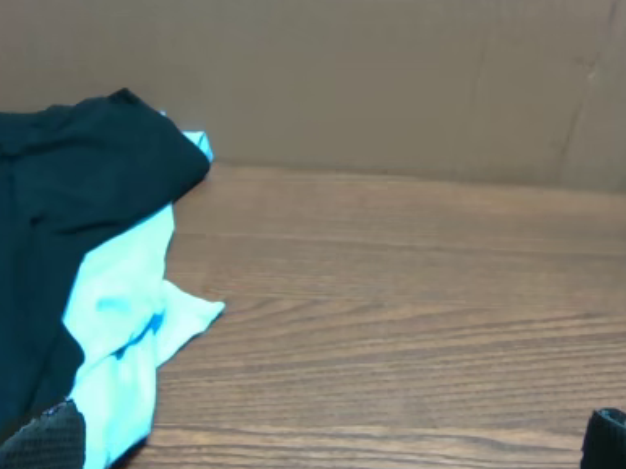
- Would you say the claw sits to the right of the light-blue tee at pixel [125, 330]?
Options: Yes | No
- Yes
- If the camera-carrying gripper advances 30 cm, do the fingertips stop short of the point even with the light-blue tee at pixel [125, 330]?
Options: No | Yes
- No
